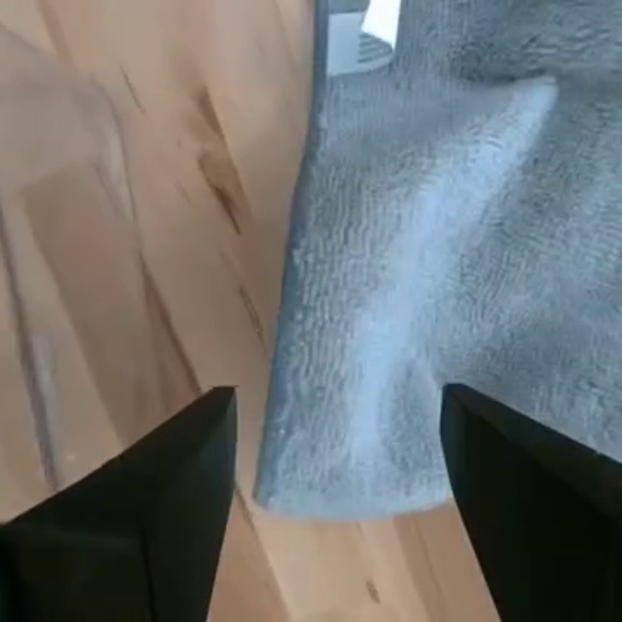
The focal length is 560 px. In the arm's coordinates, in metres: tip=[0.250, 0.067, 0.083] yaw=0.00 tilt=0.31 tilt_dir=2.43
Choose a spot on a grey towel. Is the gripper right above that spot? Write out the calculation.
Grey towel: at (541, 260)
Where the gripper would land: (375, 341)
Offset right in the image ~ 0.052 m
Offset up in the image ~ 0.024 m
Image right, in the arm's axes = (cos(yaw), sin(yaw)) = (cos(0.00), sin(0.00)) = (1.000, 0.000)
Image up, in the arm's axes = (-sin(yaw), cos(yaw)) = (0.000, 1.000)
Move = offset right * image right + offset up * image up = 0.052 * (1.000, 0.000) + 0.024 * (0.000, 1.000) = (0.052, 0.024) m
Goal = tip + move = (0.250, 0.067) + (0.052, 0.024) = (0.302, 0.091) m
Length of the move = sqrt(0.052**2 + 0.024**2) = 0.057 m
Lined up (within 0.02 m)? 0.057 >= 0.02, so no
